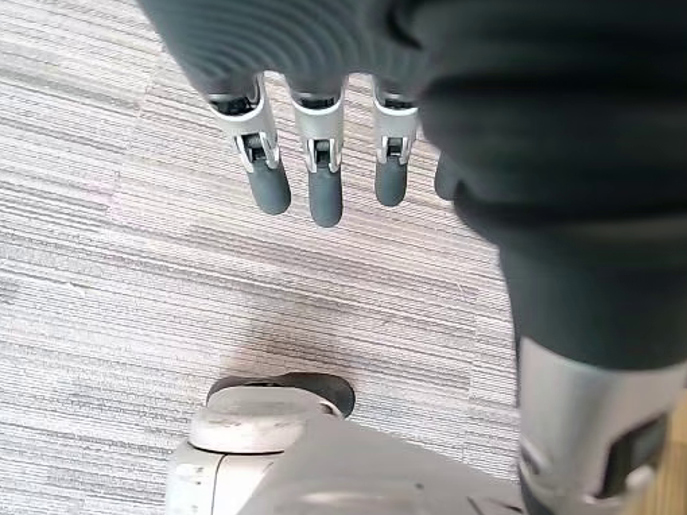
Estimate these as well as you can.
> From where this photo was taken, how far away is the floor @ (43,206)?
536 mm.
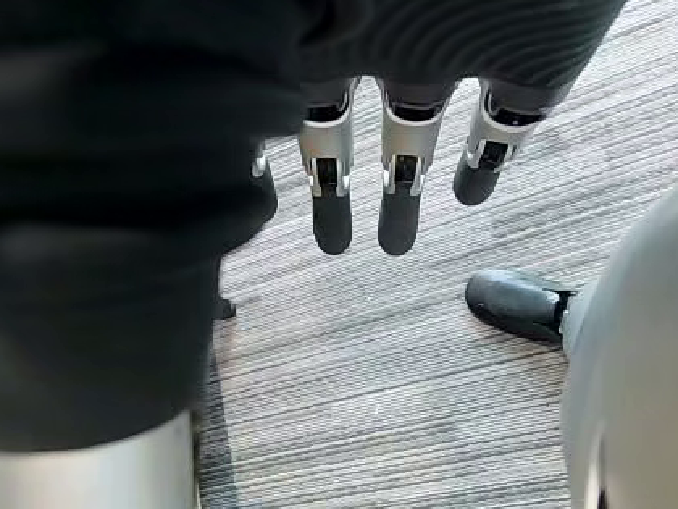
> From where this photo was taken, how far away is the striped floor @ (393,414)?
569 mm.
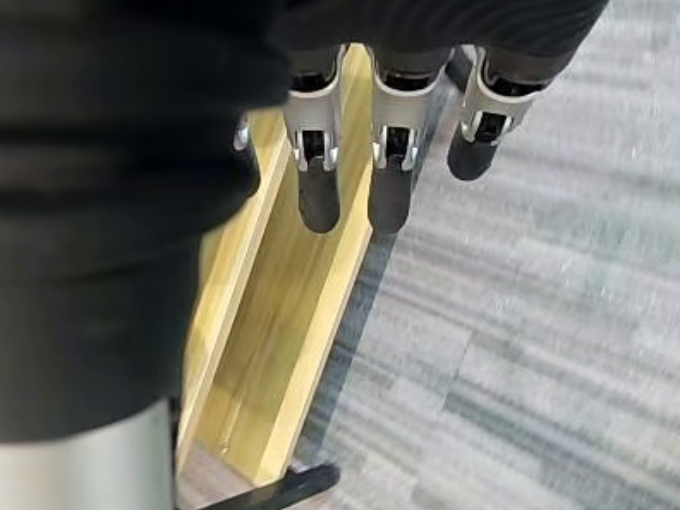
> From where this photo was taken, how far away is pixel (675,294)?
506 mm.
